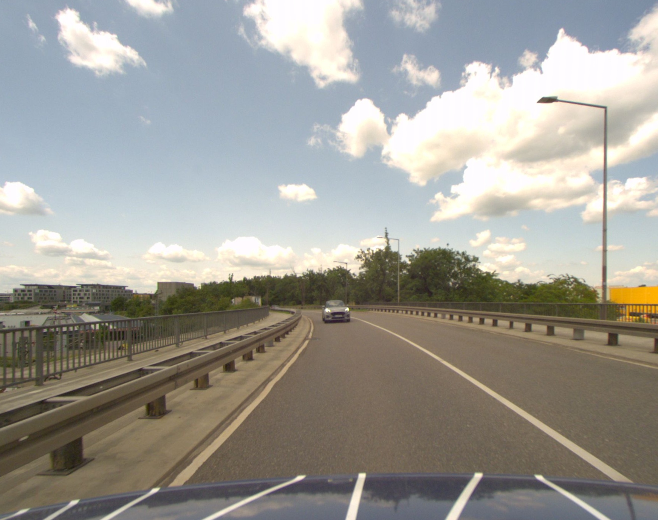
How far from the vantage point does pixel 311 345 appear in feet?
41.5

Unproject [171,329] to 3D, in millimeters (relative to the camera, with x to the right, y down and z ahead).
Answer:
(-4559, 2070, 10425)

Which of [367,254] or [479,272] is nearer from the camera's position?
[479,272]

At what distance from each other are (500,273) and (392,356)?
51.5m

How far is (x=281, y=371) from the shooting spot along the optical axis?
8.00m

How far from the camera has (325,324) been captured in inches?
927

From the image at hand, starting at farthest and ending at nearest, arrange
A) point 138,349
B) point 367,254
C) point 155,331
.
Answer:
1. point 367,254
2. point 155,331
3. point 138,349

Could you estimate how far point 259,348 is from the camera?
8.23 meters

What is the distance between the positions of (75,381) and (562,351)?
450 inches

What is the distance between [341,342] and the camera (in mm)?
13131

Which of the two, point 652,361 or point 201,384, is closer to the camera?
point 201,384

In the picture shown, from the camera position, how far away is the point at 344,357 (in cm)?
955

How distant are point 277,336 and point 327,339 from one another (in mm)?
4095

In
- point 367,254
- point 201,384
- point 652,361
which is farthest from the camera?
point 367,254

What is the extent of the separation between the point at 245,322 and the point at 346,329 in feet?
18.3

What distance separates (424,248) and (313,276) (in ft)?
78.1

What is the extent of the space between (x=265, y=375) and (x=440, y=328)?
39.8 ft

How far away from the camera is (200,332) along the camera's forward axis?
12.5 metres

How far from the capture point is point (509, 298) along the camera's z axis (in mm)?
44197

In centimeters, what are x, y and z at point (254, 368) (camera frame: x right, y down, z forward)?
(-173, 257, 814)

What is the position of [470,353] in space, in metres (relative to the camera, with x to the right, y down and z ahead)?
(4.06, 2.62, 9.22)

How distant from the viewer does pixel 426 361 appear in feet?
27.5

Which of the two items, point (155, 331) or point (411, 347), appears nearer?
point (155, 331)
